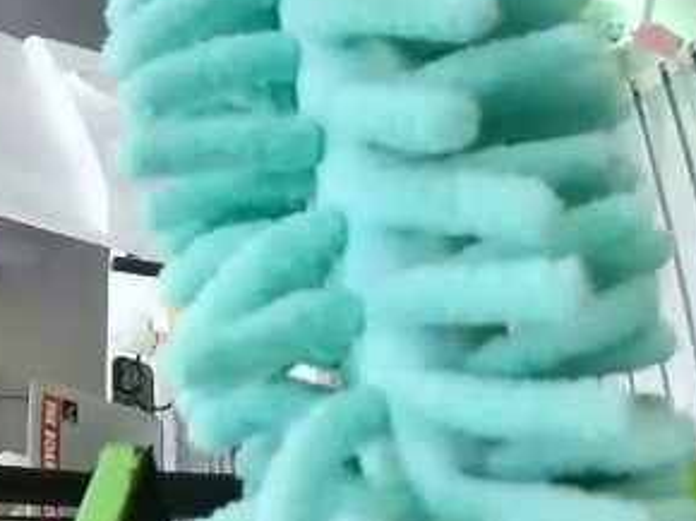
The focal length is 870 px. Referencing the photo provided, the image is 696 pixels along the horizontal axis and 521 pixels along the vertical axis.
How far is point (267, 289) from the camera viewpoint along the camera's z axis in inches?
4.35

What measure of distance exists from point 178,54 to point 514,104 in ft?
0.168

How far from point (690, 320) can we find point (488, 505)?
51.9cm

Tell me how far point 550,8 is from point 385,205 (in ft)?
0.104

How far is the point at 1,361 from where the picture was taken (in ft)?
8.119

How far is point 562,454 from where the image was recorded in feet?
0.310

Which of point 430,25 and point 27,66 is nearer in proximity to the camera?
point 430,25

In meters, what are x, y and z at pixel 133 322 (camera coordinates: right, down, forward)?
(-0.274, 0.081, 1.076)

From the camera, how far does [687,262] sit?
0.571 meters

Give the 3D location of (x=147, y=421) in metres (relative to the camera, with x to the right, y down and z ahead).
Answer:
(-0.237, 0.192, 0.992)

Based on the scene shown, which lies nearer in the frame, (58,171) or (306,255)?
(306,255)

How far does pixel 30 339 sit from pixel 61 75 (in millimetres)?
1877

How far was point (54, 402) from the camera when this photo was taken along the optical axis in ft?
2.925

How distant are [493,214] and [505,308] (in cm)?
1.0

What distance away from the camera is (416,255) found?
99mm

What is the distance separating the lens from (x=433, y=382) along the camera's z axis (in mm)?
96

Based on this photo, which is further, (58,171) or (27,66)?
(27,66)

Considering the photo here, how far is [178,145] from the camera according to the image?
12.1cm

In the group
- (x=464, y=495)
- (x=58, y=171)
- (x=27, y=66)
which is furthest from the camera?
(x=27, y=66)

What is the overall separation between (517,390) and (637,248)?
0.022 meters

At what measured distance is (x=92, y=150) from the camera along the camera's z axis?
0.712m

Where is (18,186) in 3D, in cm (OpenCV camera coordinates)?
(-25.0, -5.4, 61.9)

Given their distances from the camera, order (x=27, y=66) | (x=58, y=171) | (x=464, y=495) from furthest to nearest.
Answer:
(x=27, y=66), (x=58, y=171), (x=464, y=495)
